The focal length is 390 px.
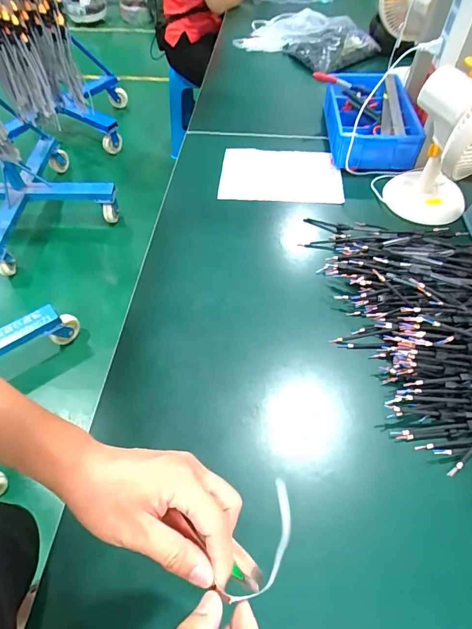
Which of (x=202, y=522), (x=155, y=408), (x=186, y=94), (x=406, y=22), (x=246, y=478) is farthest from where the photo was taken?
(x=186, y=94)

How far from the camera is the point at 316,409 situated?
2.020 ft

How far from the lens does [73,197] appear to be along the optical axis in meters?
1.806

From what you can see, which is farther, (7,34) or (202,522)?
(7,34)

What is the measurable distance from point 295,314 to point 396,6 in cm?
95.1

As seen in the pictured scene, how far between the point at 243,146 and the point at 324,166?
23.0 cm

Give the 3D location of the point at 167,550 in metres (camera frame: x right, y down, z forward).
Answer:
(-0.048, 0.166, 0.272)

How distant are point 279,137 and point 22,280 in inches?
51.46

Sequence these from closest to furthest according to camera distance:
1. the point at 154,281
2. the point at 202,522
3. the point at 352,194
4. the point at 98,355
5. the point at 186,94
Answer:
the point at 202,522 → the point at 154,281 → the point at 352,194 → the point at 98,355 → the point at 186,94

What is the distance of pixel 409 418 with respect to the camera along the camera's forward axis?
578 millimetres

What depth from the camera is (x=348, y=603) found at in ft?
1.625

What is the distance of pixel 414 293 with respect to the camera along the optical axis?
66.1cm

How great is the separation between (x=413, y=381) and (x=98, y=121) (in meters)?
2.146

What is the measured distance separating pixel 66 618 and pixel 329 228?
768 millimetres

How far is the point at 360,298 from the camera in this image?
694mm

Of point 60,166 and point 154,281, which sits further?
point 60,166

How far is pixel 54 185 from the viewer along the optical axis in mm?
1757

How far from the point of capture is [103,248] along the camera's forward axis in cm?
186.6

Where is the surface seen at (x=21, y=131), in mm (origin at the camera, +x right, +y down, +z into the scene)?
(-1165, -996, 2099)

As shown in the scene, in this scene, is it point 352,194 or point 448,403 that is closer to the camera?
point 448,403

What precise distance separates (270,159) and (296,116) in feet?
0.556

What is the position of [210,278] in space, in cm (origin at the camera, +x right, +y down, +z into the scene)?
(-5.1, -7.2, 78.2)

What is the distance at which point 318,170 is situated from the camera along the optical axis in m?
0.986
